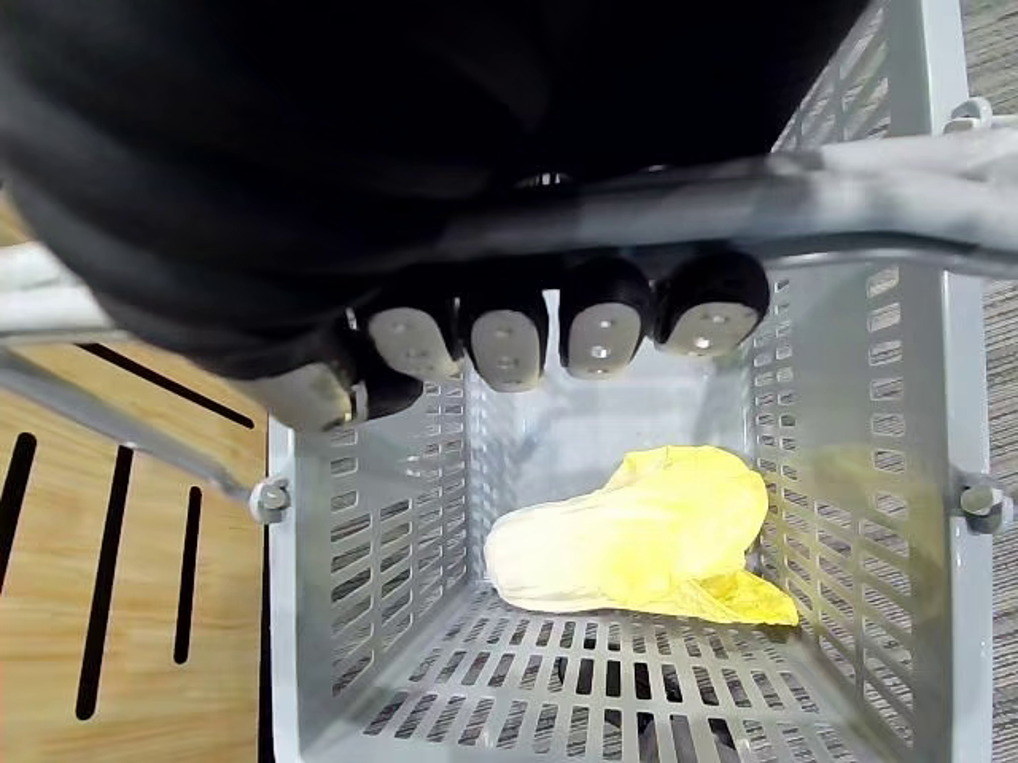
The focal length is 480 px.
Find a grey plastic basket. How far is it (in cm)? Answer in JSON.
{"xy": [867, 679], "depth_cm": 19.7}
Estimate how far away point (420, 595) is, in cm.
30.1
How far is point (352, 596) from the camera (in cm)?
23.5
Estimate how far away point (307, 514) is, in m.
0.21
